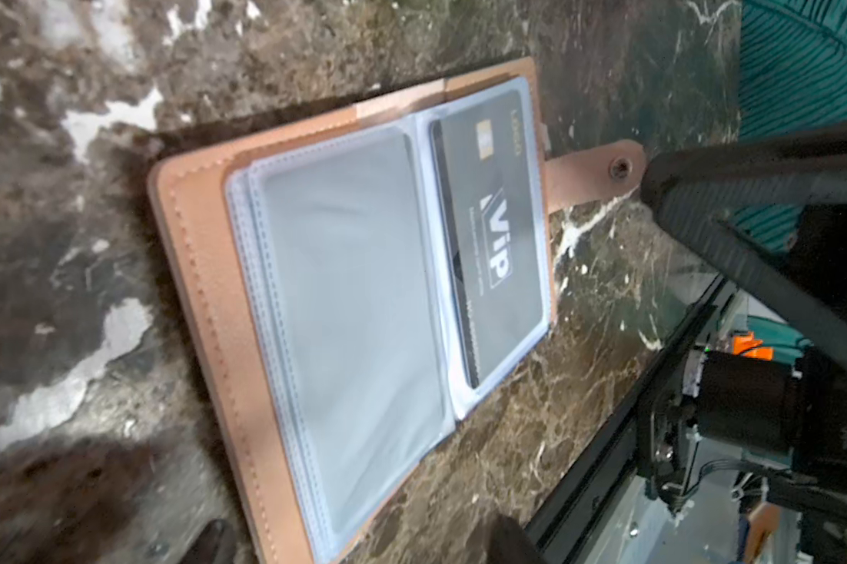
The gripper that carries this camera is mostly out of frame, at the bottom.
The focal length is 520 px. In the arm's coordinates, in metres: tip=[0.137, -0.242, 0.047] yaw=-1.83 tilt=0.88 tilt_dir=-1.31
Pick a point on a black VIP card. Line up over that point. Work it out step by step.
Black VIP card: pixel (481, 152)
Spot straight below the gripper: (255, 490)
Offset right in the picture ≈ 0.087 m
Offset up in the picture ≈ 0.075 m
Picture right, in the arm's axes = (cos(yaw), sin(yaw)) = (cos(-1.83), sin(-1.83)) = (-0.256, -0.967)
Picture up, in the arm's axes = (-sin(yaw), cos(yaw)) = (0.967, -0.256)
Move = offset right × picture right + offset up × picture up = 0.087 × (-0.256, -0.967) + 0.075 × (0.967, -0.256) = (0.050, -0.103) m
Goal = tip + move = (0.137, -0.242) + (0.050, -0.103) = (0.187, -0.345) m
Length of the move = √(0.050² + (-0.103)²) = 0.114 m
Lined up already (within 0.02 m)? 0.114 ≥ 0.02, so no
